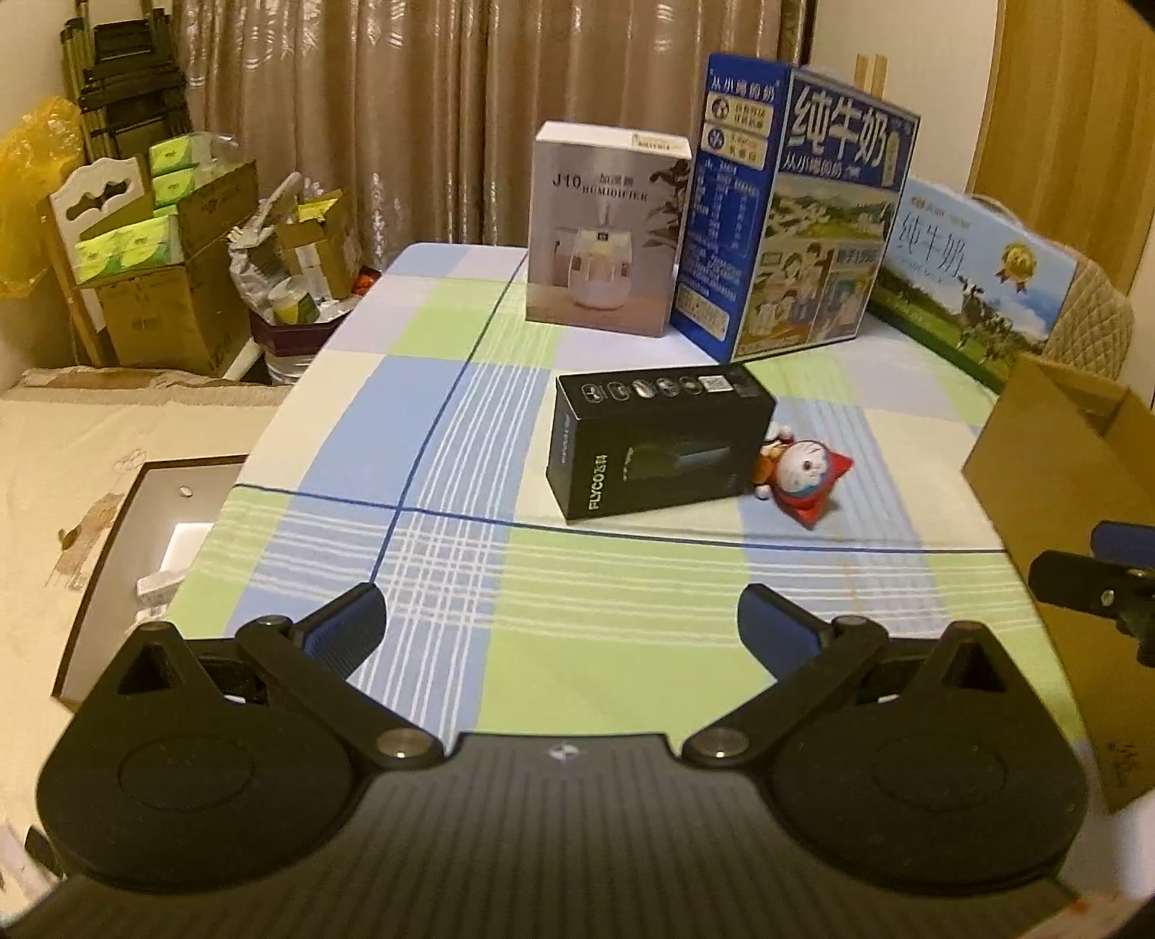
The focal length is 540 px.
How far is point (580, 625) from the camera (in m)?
0.274
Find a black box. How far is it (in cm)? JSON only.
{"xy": [643, 438], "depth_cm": 29.5}
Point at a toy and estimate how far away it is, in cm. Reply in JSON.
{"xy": [800, 474], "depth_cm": 32.3}
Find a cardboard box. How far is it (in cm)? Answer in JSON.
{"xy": [800, 164], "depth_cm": 36.1}
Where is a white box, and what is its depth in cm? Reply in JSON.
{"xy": [607, 197], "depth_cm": 42.1}
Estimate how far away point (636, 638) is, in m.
0.269
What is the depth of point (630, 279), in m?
0.472
